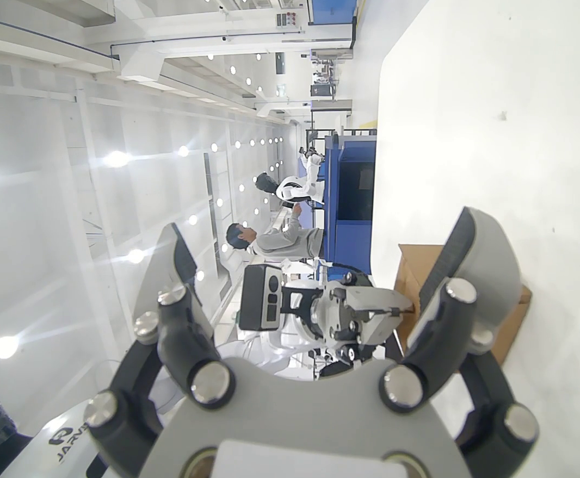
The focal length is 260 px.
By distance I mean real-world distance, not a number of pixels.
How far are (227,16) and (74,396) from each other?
249.87 inches

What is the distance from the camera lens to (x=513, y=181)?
20.2 cm

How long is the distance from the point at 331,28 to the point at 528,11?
552.5cm

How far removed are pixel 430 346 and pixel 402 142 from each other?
49.8 centimetres

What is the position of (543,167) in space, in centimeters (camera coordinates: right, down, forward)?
(18.5, -5.1, 17.0)

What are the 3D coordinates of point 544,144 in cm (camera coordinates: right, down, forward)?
(18.4, -6.7, 16.6)

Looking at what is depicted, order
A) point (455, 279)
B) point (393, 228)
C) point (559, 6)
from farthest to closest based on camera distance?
point (393, 228) → point (559, 6) → point (455, 279)

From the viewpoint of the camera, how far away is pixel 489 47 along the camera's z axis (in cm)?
21.1

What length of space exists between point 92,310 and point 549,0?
16.513ft

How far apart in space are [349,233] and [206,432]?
1.08m

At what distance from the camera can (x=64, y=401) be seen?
3.62 m

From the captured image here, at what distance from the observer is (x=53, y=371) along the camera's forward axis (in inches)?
137.41

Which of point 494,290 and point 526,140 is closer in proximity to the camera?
point 494,290

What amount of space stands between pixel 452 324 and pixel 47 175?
15.304 feet

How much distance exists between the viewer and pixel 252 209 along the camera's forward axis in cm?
681.7

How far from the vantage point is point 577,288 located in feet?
0.50

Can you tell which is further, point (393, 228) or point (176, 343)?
point (393, 228)

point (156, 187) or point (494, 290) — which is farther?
point (156, 187)

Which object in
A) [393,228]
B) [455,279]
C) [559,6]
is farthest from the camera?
[393,228]

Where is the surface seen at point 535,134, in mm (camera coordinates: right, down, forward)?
(185, -77, 173)

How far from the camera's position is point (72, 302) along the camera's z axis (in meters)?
3.69

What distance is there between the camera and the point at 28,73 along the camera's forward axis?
3.05 m

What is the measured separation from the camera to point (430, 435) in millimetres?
52
